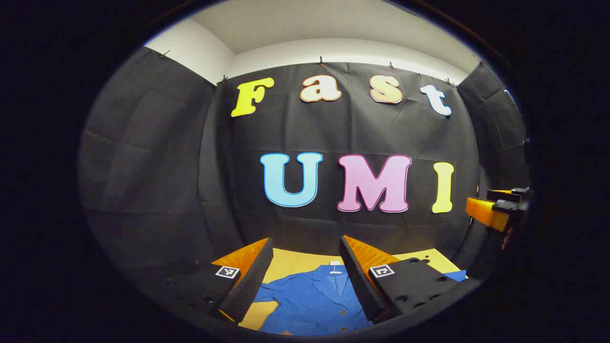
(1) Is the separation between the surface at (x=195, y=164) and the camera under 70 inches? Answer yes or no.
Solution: Yes.
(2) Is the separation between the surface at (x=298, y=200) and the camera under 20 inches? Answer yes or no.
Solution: No.
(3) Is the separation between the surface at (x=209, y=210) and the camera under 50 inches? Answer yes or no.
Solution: Yes.
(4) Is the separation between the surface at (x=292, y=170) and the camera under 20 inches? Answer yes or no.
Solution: No.
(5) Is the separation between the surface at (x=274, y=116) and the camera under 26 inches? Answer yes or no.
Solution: No.
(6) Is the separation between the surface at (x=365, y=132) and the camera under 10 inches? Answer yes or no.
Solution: No.
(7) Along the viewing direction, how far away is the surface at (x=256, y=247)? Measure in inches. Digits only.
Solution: 4.6
